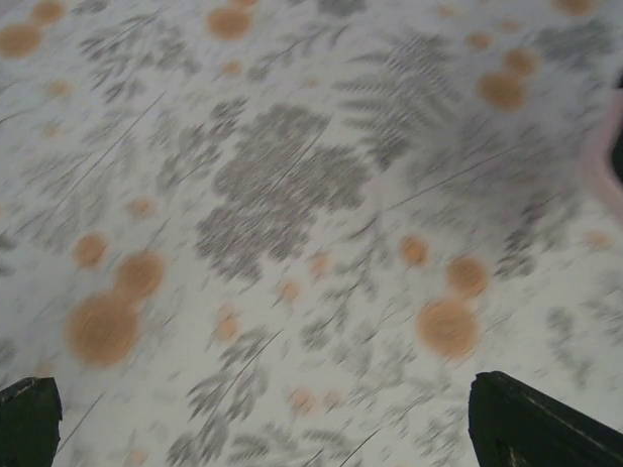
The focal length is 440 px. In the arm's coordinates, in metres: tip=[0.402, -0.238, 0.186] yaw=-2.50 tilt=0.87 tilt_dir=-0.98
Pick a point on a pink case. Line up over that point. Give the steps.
Pink case: pixel (603, 184)
Spot straight below the gripper: (245, 425)
Error right in the image ≈ 0.180 m
Error up in the image ≈ 0.108 m
Image right, in the arm's axes = (cos(yaw), sin(yaw)) = (cos(-2.50), sin(-2.50)) = (-0.801, -0.598)
Image up, in the arm's axes = (-sin(yaw), cos(yaw)) = (0.598, -0.801)
Move = error right × image right + error up × image up = 0.180 × (-0.801, -0.598) + 0.108 × (0.598, -0.801) = (-0.080, -0.194) m
Target = tip + move = (0.402, -0.238) + (-0.080, -0.194) = (0.322, -0.432) m
Length of the move = √((-0.080)² + (-0.194)²) = 0.210 m
Lined up to begin with (within 0.02 m)? 0.210 ≥ 0.02, so no
